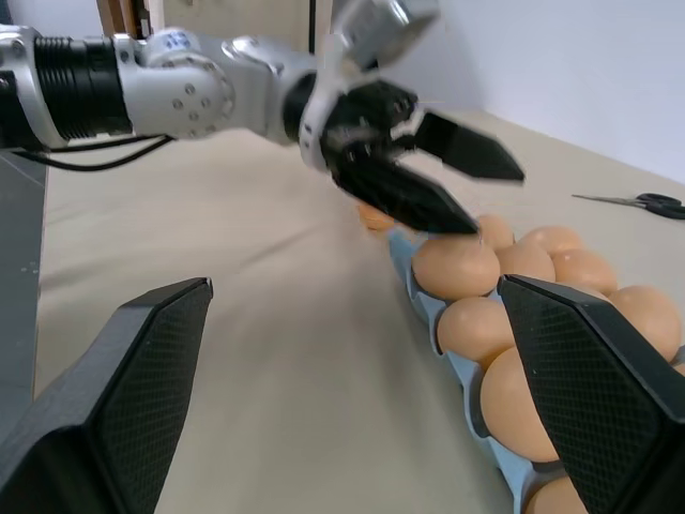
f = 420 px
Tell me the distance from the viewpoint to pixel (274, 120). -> It's roughly 255 millimeters from the lens.
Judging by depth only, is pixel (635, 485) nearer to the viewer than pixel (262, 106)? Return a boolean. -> true
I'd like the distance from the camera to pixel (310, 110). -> 227 millimeters or so.
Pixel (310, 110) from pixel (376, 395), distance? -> Estimated: 151 millimeters.
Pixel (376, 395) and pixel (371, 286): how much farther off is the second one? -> The gap is 78 millimeters.
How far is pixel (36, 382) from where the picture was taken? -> Pixel (36, 382) sits about 201 millimeters away.
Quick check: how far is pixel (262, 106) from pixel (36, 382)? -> Around 187 millimeters, point to point.
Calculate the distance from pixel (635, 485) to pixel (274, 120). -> I get 240 millimeters.
